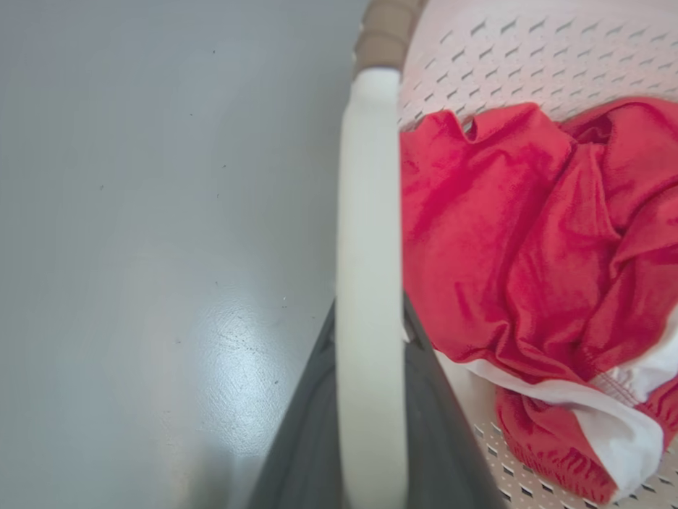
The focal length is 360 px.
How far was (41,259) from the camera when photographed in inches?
11.90

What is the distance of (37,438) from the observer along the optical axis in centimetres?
29.3

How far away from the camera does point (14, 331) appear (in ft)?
0.98

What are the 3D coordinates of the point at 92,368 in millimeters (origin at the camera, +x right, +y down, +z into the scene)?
(-191, 89, 295)

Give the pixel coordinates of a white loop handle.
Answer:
(368, 175)

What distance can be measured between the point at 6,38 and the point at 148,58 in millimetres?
118

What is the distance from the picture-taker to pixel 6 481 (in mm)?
292

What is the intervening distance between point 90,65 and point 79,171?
93 mm

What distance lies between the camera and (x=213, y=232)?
0.30 m

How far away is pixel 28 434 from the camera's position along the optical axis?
0.29 metres

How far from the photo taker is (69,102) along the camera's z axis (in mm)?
310

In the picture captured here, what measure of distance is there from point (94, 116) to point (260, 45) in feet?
0.50

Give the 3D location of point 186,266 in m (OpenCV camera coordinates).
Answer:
(-0.123, 0.009, 0.301)

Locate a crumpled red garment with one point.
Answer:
(569, 232)

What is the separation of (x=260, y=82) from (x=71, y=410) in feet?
0.99

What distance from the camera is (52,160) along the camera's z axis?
0.31m
